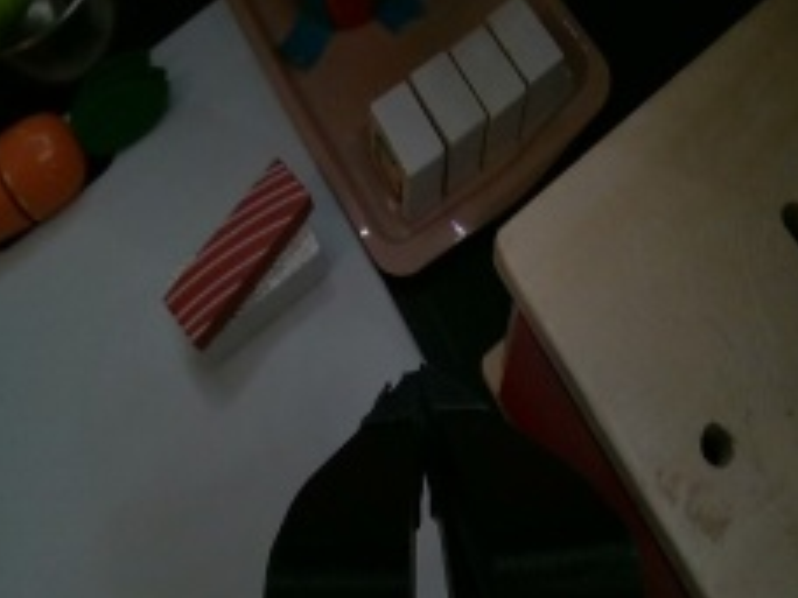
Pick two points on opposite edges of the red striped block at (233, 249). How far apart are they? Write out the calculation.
True size ≈ 2.8 cm
Endpoints: (215, 235), (262, 273)
Size in the image = √((262 - 215)² + (273 - 235)²) = 60 px
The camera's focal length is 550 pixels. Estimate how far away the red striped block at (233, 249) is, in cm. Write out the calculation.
Distance from the camera = focal length · true size / size in the image = 550 · 2.8 / 60 = 25.7 cm
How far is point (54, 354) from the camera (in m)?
0.303
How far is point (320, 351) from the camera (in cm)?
28.5
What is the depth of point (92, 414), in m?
0.290
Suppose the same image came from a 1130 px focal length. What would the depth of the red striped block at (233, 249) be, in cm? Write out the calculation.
Distance from the camera = focal length · true size / size in the image = 1130 · 2.8 / 60 = 52.7 cm
